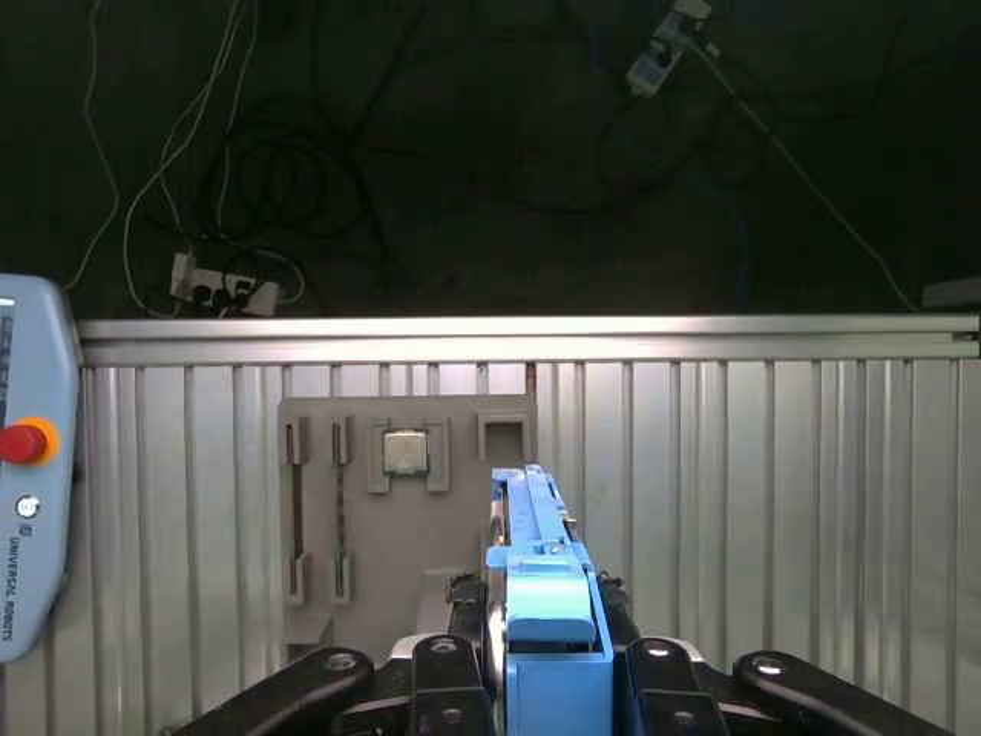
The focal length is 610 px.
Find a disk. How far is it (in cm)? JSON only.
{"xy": [529, 537], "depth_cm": 15.4}
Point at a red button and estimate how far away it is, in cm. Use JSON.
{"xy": [23, 445], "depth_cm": 43.5}
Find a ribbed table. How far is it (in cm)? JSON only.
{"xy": [767, 508], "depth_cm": 50.5}
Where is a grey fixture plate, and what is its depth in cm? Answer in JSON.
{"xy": [406, 508], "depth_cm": 48.5}
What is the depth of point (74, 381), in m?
0.46
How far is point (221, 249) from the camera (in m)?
1.31
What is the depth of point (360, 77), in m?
1.30
